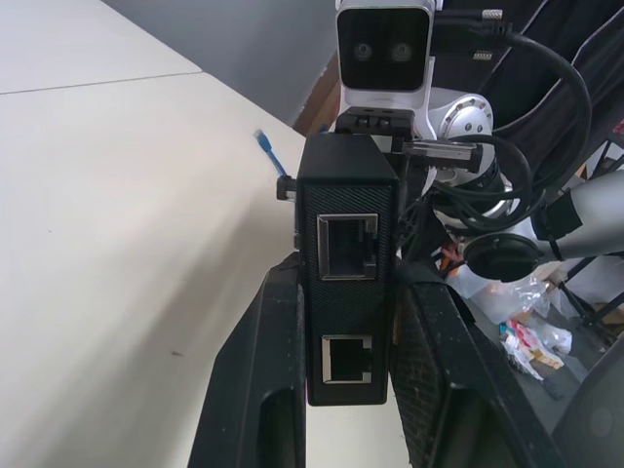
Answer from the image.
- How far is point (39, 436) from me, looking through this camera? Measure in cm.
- ~14.9 cm.
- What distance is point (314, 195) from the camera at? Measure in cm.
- ~8.2 cm.
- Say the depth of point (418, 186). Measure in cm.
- ~19.8 cm.
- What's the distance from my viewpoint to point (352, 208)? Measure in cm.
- ~8.1 cm.
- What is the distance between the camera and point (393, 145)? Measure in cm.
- ~18.0 cm.
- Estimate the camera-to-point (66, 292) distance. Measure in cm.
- ~20.3 cm.
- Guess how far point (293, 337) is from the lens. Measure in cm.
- ~6.5 cm.
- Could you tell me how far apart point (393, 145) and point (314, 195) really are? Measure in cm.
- ~11.1 cm.
